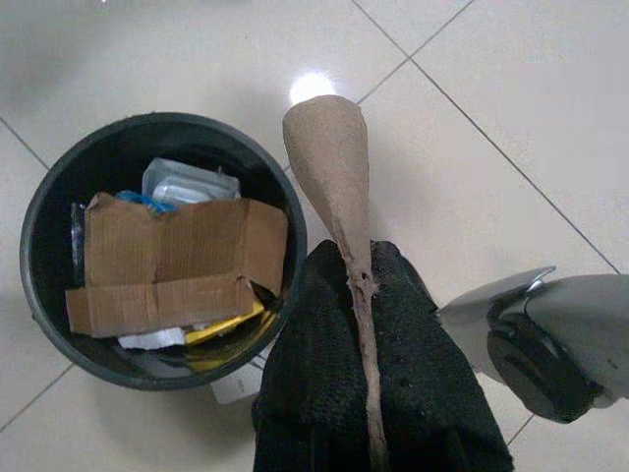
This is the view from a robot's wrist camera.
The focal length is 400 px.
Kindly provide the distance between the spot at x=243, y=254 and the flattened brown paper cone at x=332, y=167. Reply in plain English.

distance from the spot at x=243, y=254 to the flattened brown paper cone at x=332, y=167 is roughly 33.6 cm

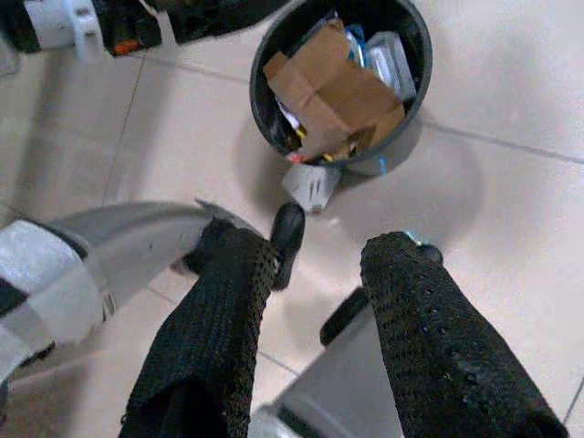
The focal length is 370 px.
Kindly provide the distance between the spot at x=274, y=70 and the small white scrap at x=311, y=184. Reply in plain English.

distance from the spot at x=274, y=70 to the small white scrap at x=311, y=184 is roughly 22.3 cm

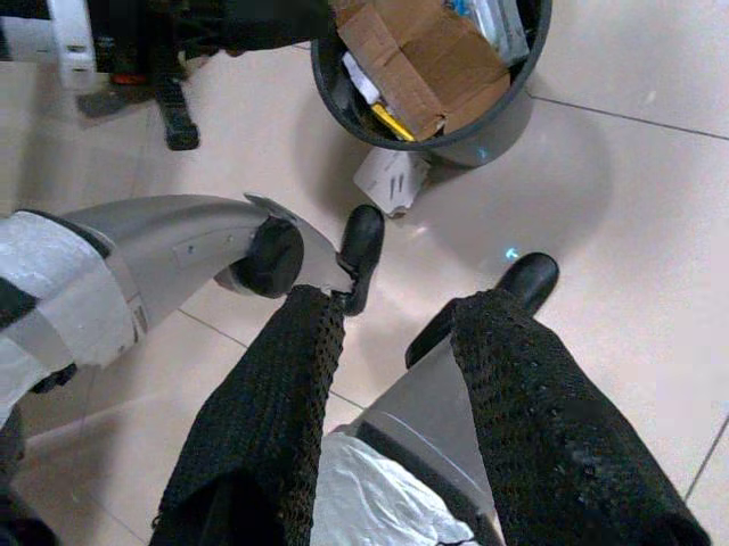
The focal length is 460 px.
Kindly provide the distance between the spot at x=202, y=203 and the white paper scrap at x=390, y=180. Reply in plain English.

distance from the spot at x=202, y=203 to the white paper scrap at x=390, y=180 is roughly 36.2 cm

